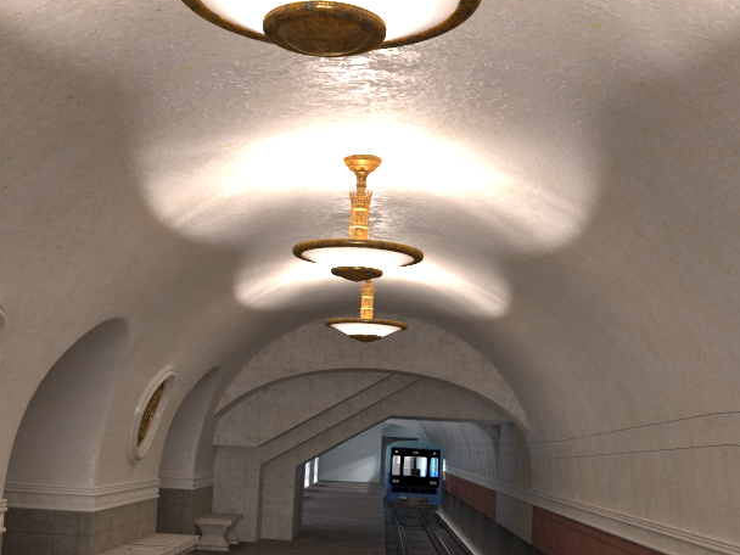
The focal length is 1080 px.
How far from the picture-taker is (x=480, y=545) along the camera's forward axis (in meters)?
28.0

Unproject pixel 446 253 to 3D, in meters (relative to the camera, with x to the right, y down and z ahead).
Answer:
(0.81, -0.25, 11.66)

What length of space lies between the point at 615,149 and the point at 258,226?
4.49 m

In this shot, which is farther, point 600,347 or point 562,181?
point 600,347

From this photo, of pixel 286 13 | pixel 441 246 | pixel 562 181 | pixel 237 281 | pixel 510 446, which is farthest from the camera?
pixel 510 446

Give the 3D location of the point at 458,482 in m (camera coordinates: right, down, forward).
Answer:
(2.92, 6.79, 35.52)

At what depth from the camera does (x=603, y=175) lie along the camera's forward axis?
695 centimetres

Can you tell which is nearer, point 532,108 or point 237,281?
point 532,108

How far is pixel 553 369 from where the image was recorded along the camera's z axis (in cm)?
1335

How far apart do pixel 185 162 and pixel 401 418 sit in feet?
48.0

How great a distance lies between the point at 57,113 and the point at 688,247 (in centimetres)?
386

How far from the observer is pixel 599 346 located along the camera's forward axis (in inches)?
414

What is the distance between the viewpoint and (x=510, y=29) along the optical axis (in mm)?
5547

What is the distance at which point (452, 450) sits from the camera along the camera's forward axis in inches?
1501

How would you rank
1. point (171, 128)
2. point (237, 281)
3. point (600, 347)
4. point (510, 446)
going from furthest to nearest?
point (510, 446) → point (237, 281) → point (600, 347) → point (171, 128)

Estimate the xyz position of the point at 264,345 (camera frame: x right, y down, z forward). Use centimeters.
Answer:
(-172, 110, 1749)

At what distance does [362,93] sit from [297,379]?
12127 mm

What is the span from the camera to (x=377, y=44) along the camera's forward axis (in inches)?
141

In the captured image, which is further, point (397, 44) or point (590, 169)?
point (590, 169)

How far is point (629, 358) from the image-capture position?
383 inches

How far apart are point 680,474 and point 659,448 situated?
0.62 metres

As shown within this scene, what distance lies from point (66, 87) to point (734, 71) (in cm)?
323

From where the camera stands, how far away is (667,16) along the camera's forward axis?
15.5 feet
